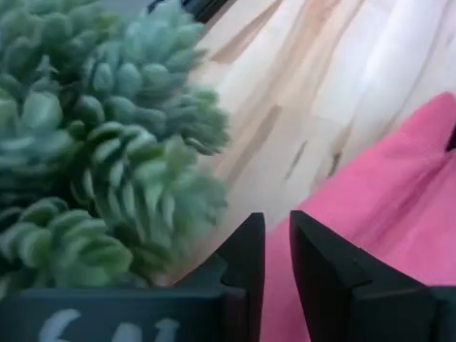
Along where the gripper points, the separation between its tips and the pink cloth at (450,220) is 2.4 cm.
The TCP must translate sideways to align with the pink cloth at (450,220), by 7.9 cm right.
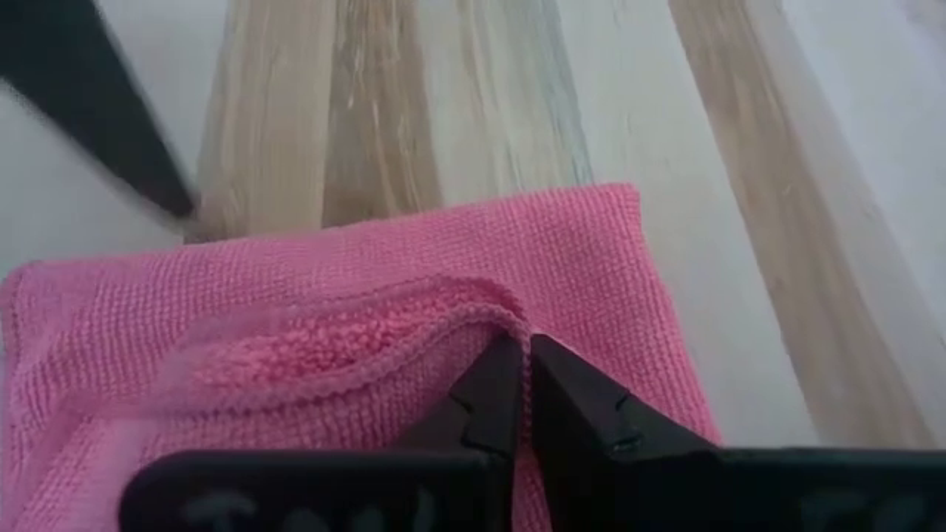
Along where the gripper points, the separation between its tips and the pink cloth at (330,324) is 1.4 cm.
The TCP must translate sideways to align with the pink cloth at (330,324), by 4.8 cm left.
